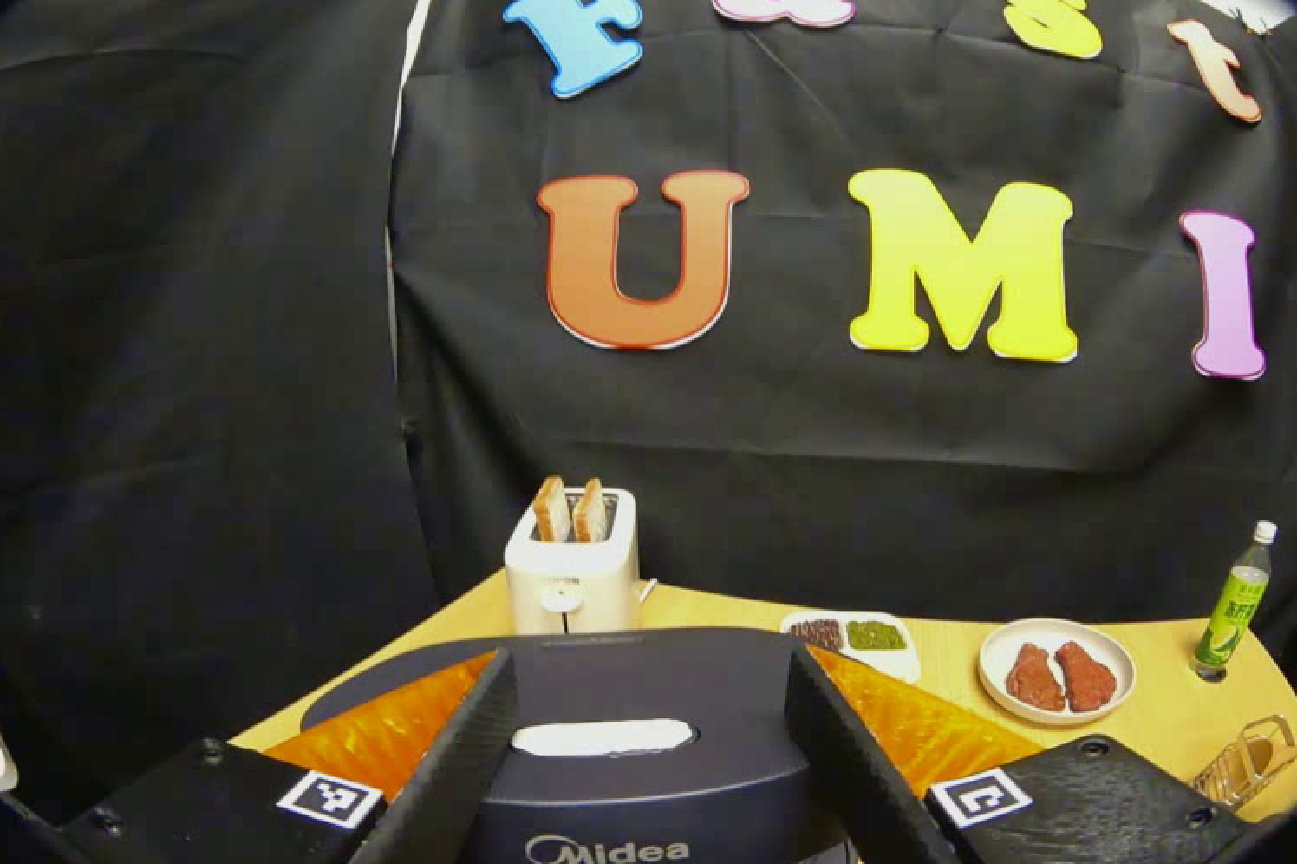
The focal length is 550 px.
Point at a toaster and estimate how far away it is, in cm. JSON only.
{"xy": [573, 564], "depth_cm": 45.7}
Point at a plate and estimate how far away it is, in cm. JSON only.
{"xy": [1058, 672], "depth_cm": 41.7}
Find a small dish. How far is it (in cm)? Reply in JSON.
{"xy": [852, 637], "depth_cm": 54.3}
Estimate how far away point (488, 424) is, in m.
0.834
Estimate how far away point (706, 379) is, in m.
0.741
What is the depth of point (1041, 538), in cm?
65.6
